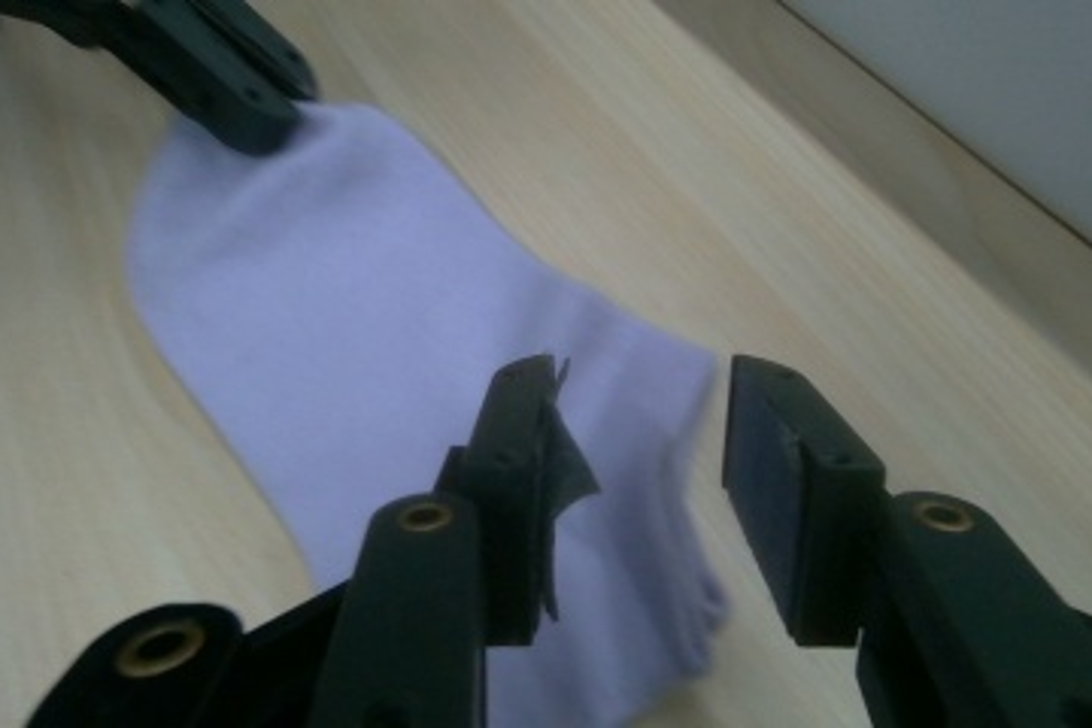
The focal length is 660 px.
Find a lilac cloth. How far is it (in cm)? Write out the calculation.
Position in the image: (344, 295)
Edge pixels: (309, 563), (545, 266)
Span in the image = √((545 - 309)² + (563 - 266)²) = 379 px
Physical span ≈ 8.8 cm
Distance = focal length × physical span / span in the image = 660 × 8.8 / 379 = 15.3 cm
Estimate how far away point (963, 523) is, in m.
0.066
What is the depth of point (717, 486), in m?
0.144
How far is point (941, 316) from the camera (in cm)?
15.9
